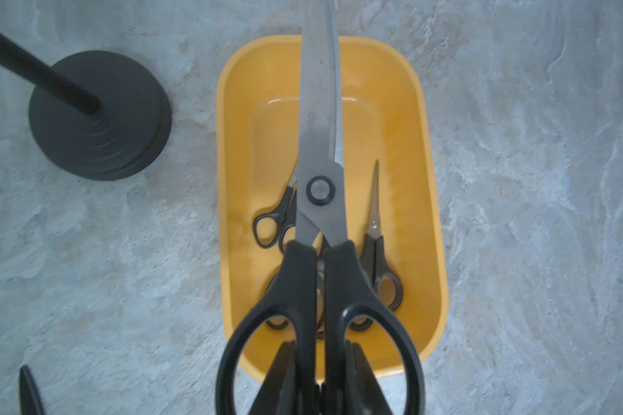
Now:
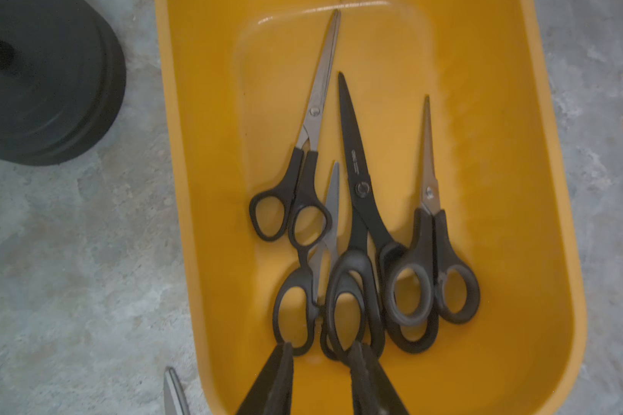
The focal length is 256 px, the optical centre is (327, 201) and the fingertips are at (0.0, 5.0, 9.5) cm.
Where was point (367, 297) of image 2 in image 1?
[326, 288]
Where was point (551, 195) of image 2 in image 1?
[434, 231]
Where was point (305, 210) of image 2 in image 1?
[291, 228]
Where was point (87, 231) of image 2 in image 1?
[130, 231]
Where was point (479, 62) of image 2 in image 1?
[405, 147]
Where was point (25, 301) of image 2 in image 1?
[74, 280]
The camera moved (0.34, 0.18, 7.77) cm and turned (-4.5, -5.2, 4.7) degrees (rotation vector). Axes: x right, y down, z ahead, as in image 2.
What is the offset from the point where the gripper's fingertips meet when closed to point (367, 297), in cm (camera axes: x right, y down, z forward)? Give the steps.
Match in image 1: (326, 288)
Lens distortion: small, but non-square pixels can throw off triangulation
Depth by eye: about 15.4 cm
Right of the camera: about 2.4 cm
Down from the camera: about 5.4 cm
Offset = (right, down, depth) - fingertips = (2.4, 5.4, 15.4) - (0.0, 5.0, 9.5) = (2.4, 0.4, 5.9) cm
Is that point where the fingertips would close? no
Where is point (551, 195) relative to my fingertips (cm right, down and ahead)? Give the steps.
Match in image 1: (434, 231)
Lens distortion: small
Without the rotation = (434, 231) rotated by (4.5, 5.2, -4.7) degrees = (463, 201)
Shift in x = 463 - 551 = -88 px
Pixels from centre = 463 - 327 = 136 px
Depth = (focal length * move right - pixels from centre * move ahead) / shift = (256 * 0.34 - 136 * 7.77) / (-88) = (87.04 - 1056.72) / (-88) = -969.68 / (-88) = 11.0 cm
Right of the camera = (x - centre x) * depth / focal length = (551 - 327) * 11.0 / 256 = 9.6 cm
Down from the camera = (y - centre y) * depth / focal length = (195 - 201) * 11.0 / 256 = -0.3 cm
Offset = (right, down, depth) - fingertips = (9.6, -0.3, 11.0) - (0.0, 5.0, 9.5) = (9.6, -5.3, 1.5) cm
Is that point where the fingertips would close? no
